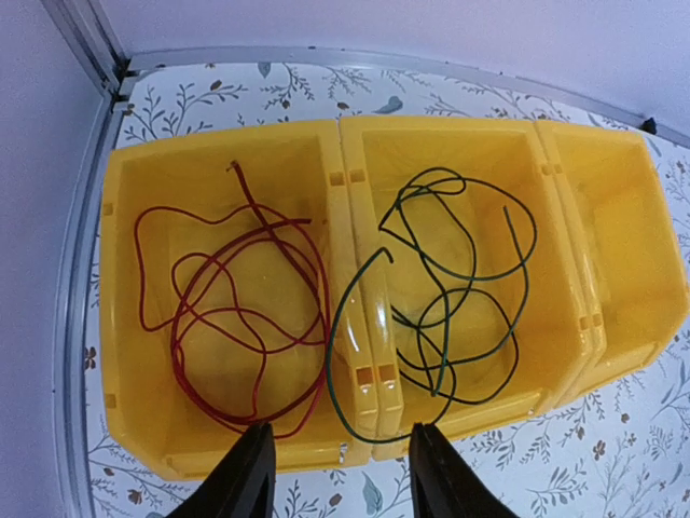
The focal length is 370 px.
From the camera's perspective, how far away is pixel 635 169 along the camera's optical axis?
0.699 ft

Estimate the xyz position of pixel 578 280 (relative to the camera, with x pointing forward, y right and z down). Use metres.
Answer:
(0.170, 0.128, 0.014)

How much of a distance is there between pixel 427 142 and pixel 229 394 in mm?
188

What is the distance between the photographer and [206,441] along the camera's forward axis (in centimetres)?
17.0

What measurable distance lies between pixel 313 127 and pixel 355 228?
55 mm

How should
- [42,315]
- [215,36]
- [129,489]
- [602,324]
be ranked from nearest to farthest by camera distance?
[602,324], [129,489], [42,315], [215,36]

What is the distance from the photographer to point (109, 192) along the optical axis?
0.15 meters

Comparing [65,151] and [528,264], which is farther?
[65,151]

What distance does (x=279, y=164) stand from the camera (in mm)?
188

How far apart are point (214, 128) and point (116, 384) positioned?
0.19 m

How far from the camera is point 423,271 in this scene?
0.24 meters

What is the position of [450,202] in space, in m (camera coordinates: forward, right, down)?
(0.254, 0.077, -0.037)

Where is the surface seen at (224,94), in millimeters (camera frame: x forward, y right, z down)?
(260, -92, -125)

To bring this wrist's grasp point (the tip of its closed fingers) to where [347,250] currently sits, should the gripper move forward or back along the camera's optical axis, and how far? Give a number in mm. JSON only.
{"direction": "forward", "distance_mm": 65}

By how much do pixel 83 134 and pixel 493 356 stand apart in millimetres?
391

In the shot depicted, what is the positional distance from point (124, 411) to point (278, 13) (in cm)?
30.3

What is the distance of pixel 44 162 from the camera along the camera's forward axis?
222mm

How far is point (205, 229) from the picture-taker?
22.9 cm

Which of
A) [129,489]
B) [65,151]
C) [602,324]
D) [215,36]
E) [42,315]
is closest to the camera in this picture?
[602,324]

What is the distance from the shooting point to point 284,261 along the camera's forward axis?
232mm

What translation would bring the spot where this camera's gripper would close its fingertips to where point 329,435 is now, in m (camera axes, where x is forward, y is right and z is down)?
(0.081, -0.007, 0.042)

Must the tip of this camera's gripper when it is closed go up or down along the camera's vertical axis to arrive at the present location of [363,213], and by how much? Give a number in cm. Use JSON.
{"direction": "up", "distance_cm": 7.0}

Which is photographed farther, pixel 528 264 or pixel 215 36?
pixel 215 36

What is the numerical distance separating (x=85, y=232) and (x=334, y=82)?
0.785ft

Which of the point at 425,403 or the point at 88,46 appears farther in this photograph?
the point at 88,46

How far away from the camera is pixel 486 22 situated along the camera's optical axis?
0.26m

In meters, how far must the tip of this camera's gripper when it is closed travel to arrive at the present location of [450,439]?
0.12
